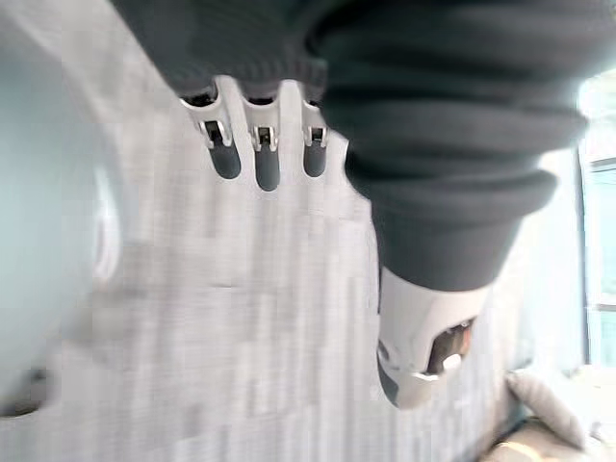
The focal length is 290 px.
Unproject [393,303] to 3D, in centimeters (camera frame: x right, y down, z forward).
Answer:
(2.3, 1.9, 8.4)

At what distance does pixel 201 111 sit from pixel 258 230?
0.592 metres

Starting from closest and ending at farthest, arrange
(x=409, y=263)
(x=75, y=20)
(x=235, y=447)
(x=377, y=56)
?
1. (x=377, y=56)
2. (x=409, y=263)
3. (x=75, y=20)
4. (x=235, y=447)

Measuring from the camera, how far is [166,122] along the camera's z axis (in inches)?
23.24

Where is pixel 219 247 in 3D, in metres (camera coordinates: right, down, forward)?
(-0.210, 0.025, 0.649)

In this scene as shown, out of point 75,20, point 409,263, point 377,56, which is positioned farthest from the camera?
point 75,20

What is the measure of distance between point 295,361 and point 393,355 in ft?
2.359

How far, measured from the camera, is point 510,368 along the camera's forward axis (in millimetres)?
1528

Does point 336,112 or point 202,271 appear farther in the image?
point 202,271

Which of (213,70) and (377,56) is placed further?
(213,70)

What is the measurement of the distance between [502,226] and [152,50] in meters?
0.101

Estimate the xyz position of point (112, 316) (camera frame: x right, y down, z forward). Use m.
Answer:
(-0.362, 0.143, 0.525)

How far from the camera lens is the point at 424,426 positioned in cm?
105.2

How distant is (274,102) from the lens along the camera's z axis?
0.444ft

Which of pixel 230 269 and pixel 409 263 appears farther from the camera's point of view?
pixel 230 269

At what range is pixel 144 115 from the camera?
1.861ft

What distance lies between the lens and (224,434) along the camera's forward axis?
24.96 inches

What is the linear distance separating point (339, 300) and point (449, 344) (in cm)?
77.8

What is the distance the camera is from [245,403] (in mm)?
669

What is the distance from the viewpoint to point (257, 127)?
155 mm

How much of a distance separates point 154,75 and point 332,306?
682 mm

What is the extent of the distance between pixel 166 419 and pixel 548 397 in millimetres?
1735

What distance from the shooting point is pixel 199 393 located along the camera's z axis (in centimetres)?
60.8
